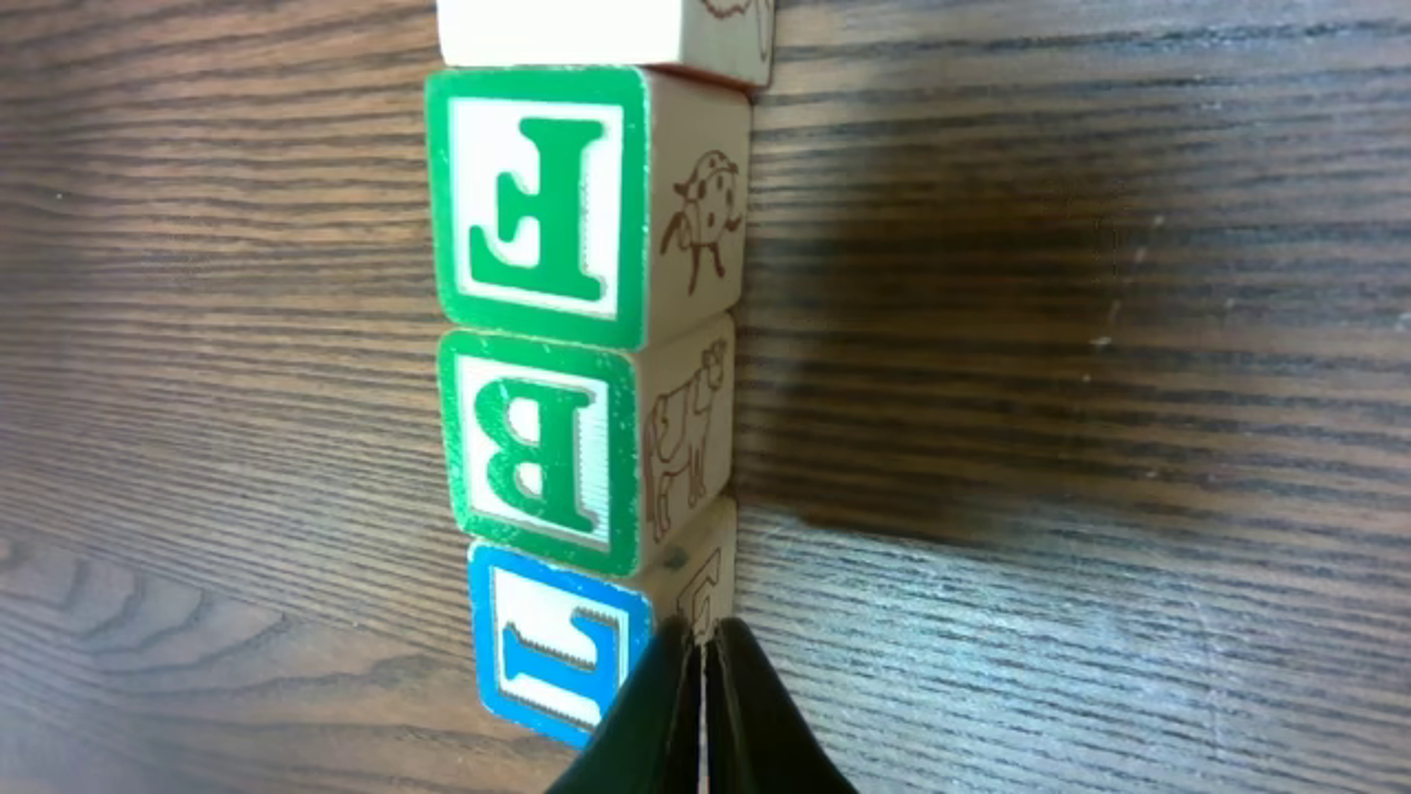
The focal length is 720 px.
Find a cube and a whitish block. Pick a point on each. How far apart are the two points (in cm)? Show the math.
Cube: at (589, 157), depth ~ 7.6 cm
Whitish block: at (585, 426), depth ~ 8.6 cm
Difference across the image ~ 2.9 cm
Depth difference = 8.6 - 7.6 = 1.0 cm
Distance = sqrt(difference across the image**2 + depth difference**2) = sqrt(2.9**2 + 1.0**2) = 3.1 cm
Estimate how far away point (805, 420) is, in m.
0.107
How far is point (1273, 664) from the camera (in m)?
0.090
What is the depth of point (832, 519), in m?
0.110
